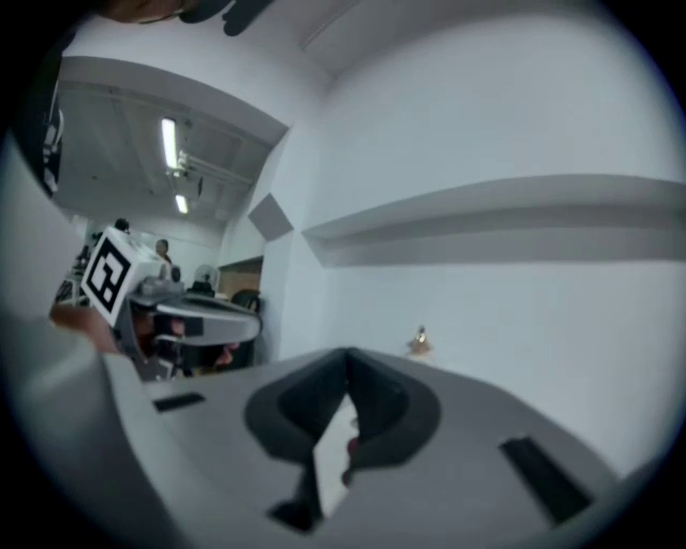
Along the viewing direction, how far away is point (348, 173) in inches? Round it. Answer in JSON.

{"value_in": 22}

Along the viewing direction, how far away is point (374, 308) in inches? Round it. Answer in JSON.

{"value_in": 23}

Along the viewing direction, how far away is point (278, 213) in inches? Round it. Answer in JSON.

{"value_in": 29}

Along the viewing direction, how far away is point (378, 198) in inches? Round it. Answer in JSON.

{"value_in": 18}

